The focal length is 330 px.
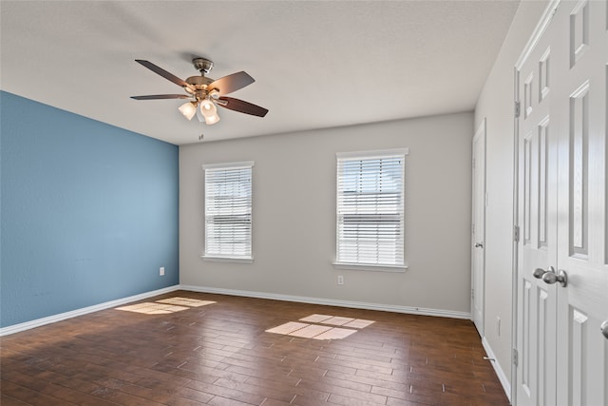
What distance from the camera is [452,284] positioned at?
4.16 m

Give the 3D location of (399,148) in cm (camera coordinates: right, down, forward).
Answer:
(127, -72, 441)

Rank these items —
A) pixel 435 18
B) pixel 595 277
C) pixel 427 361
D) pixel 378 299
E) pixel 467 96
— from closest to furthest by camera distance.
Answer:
pixel 595 277 → pixel 435 18 → pixel 427 361 → pixel 467 96 → pixel 378 299

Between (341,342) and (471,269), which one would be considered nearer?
(341,342)

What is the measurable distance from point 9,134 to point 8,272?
4.85ft

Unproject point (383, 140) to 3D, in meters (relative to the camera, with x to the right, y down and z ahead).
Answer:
(1.08, -0.86, 4.52)

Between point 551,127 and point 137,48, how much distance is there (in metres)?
2.76

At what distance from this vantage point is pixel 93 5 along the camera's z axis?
2062mm

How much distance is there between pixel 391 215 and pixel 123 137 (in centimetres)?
403

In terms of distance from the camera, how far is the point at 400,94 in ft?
11.6

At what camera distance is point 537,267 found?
169 cm

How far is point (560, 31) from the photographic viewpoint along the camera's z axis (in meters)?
1.39

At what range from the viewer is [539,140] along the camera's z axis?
1.68 meters

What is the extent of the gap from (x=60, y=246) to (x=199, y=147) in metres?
2.56

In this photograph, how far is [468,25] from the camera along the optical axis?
2277mm

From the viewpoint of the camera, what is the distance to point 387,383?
2465mm

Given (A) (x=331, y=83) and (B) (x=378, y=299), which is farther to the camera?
(B) (x=378, y=299)

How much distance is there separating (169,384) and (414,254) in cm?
315

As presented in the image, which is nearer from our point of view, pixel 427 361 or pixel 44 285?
pixel 427 361

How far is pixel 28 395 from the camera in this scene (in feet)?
7.59

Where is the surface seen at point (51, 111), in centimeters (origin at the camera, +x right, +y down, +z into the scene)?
(-301, -109, 395)

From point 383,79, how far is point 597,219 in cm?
241

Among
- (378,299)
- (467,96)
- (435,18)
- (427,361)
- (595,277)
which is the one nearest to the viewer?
(595,277)
